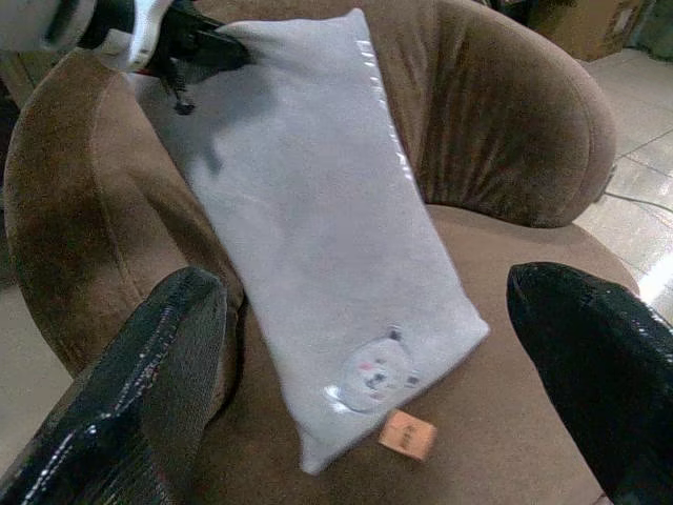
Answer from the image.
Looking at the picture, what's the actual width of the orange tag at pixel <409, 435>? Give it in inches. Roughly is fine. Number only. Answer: 2
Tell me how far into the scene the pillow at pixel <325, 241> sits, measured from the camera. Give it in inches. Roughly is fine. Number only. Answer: 18
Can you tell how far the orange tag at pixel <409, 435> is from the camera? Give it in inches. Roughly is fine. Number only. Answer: 18
